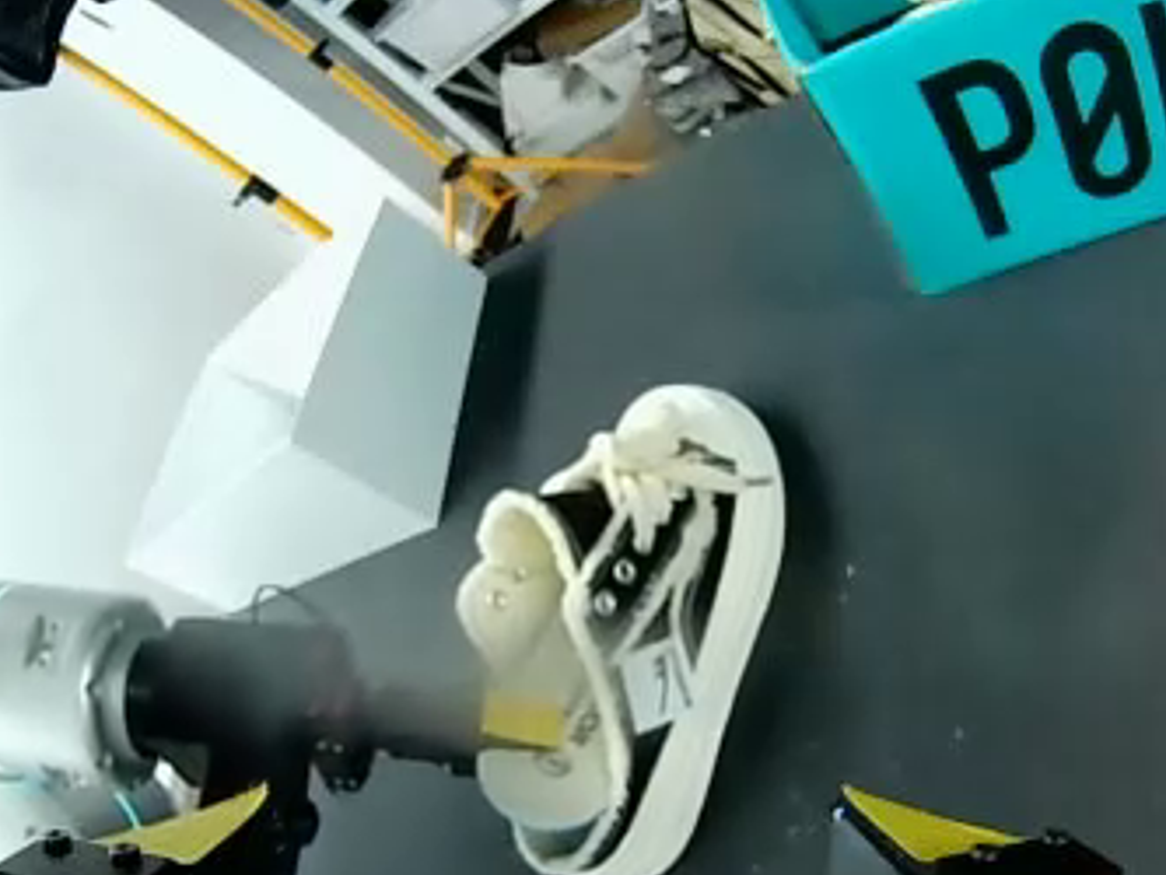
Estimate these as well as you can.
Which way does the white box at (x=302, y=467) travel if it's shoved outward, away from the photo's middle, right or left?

Left.

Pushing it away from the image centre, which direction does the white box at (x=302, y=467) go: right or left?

Left.

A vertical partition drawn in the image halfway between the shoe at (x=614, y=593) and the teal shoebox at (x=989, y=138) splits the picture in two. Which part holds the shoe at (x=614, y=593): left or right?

Left.

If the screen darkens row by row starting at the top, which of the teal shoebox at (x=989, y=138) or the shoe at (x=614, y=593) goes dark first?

The teal shoebox.

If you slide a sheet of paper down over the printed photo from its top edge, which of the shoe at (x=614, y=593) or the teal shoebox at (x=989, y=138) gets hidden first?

The teal shoebox.

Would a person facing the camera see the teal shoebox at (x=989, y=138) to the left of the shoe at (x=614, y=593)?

Yes.

